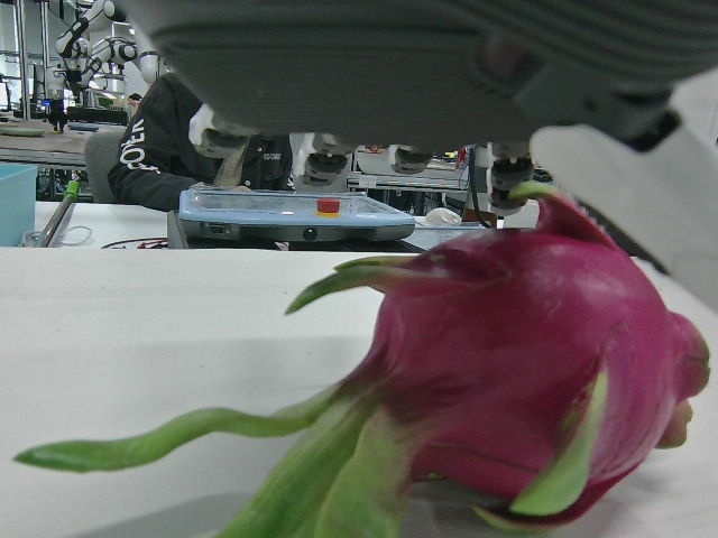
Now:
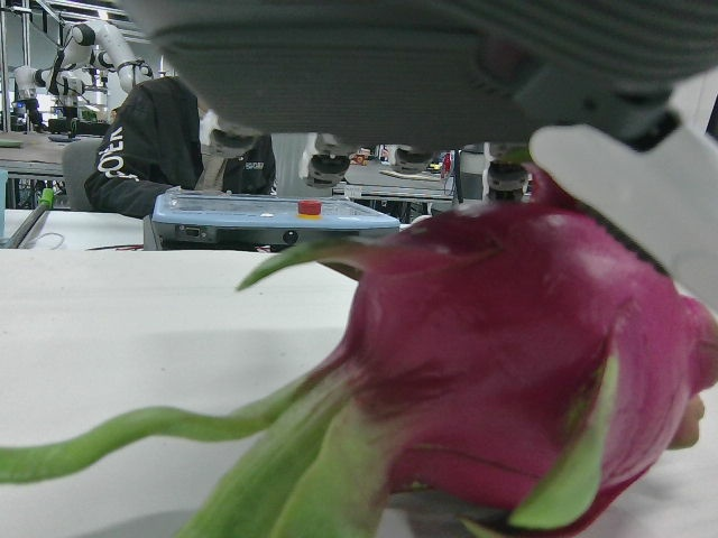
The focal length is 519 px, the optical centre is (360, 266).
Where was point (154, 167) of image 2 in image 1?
[174, 159]
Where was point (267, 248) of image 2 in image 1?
[287, 244]
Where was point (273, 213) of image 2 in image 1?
[292, 211]
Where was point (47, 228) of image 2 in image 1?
[75, 220]
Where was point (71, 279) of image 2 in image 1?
[110, 278]
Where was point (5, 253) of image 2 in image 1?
[46, 252]
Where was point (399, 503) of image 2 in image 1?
[420, 492]
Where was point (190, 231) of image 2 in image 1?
[214, 228]
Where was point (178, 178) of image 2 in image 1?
[198, 170]
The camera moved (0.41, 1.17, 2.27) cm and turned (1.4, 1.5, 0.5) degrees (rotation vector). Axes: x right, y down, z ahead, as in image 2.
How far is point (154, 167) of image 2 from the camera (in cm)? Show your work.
In image 1: (174, 159)
Lens distortion: small
Without the rotation = (174, 159) rotated by (-1.4, -1.5, -0.5) degrees = (159, 173)
Shift in y = 173 - 167 = 6 px, too small to triangulate
Depth by eye: about 152.7 cm
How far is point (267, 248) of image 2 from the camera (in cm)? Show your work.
In image 1: (287, 244)
Lens distortion: small
Without the rotation = (287, 244) rotated by (-1.4, -1.5, -0.5) degrees = (273, 257)
Shift in y = 257 - 248 = 9 px, too small to triangulate
Depth by eye: about 60.1 cm
